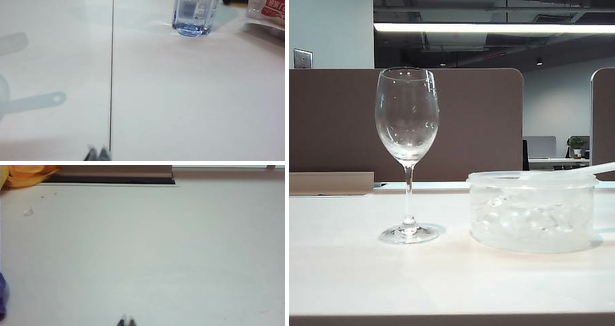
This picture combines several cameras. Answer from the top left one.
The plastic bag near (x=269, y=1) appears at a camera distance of 0.342 m.
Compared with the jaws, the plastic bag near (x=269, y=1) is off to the right.
